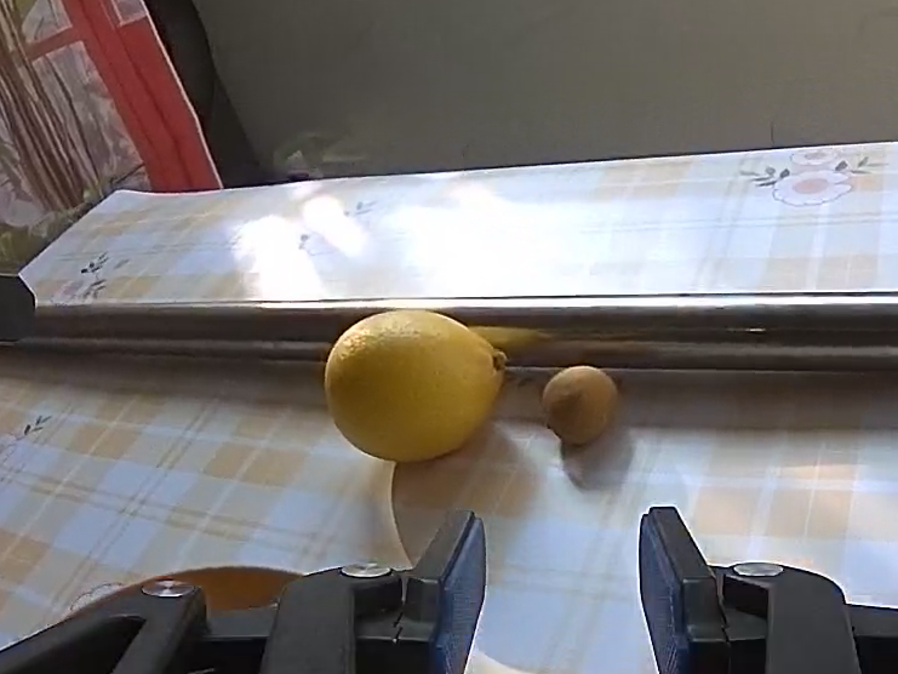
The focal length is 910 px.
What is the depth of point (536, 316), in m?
0.348
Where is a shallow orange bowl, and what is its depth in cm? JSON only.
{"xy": [235, 584], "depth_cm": 26.9}
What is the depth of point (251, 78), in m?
1.770
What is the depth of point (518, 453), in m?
0.327
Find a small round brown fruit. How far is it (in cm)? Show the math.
Location: (579, 400)
Edges: (549, 428), (612, 380)
Size in pixels = sqrt((612 - 549)^2 + (428 - 380)^2) = 79 px
Actual size ≈ 2.8 cm
Depth = focal length * actual size / size in pixels = 910 * 2.8 / 79 = 32.3 cm
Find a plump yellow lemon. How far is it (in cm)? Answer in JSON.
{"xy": [412, 384], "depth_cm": 30.7}
